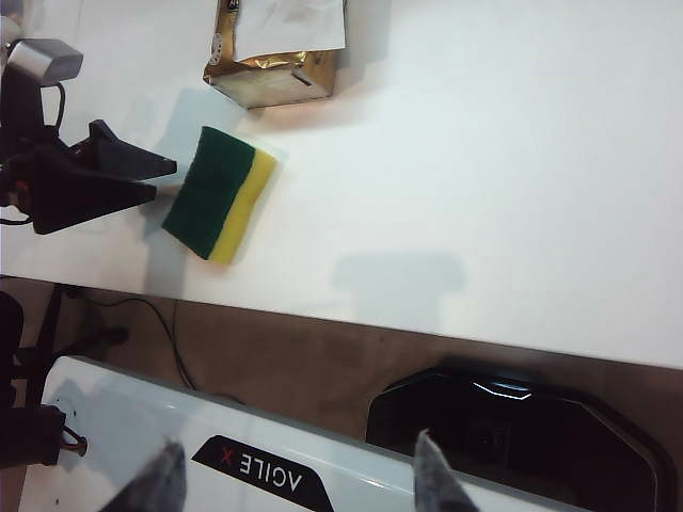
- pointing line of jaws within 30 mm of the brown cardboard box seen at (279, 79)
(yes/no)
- no
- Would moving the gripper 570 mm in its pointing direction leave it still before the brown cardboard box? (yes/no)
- no
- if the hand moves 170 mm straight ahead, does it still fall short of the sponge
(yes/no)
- yes
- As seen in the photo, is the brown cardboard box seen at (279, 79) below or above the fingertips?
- above
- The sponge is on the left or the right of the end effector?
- left
